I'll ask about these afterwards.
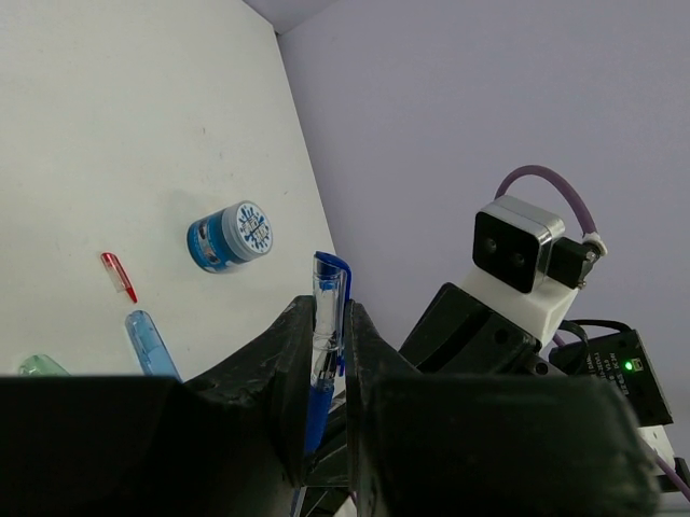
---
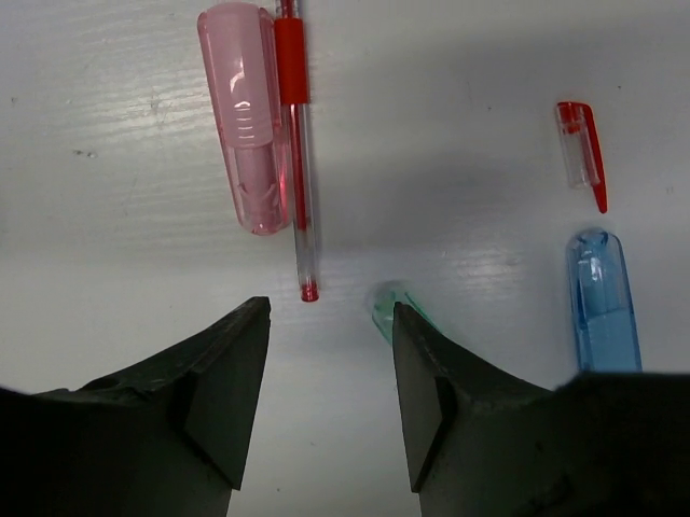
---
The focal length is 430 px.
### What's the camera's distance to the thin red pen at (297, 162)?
Roughly 17.2 centimeters.

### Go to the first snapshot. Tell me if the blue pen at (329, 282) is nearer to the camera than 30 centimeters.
Yep.

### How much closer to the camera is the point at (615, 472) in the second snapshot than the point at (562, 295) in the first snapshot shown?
19.4 centimeters.

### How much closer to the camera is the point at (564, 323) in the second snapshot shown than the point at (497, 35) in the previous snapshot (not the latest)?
50.3 centimeters.

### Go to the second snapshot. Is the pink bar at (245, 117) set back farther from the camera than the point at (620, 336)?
Nope.

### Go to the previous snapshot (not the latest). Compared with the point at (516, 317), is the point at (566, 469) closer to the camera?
Yep.

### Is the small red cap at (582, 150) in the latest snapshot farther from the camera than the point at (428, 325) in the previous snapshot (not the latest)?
Nope.

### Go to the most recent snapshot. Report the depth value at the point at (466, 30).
Roughly 15.8 centimeters.

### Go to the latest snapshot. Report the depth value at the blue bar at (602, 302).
Roughly 18.6 centimeters.

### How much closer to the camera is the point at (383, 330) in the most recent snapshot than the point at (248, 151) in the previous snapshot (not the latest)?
42.7 centimeters.

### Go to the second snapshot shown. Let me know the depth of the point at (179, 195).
Roughly 18.0 centimeters.

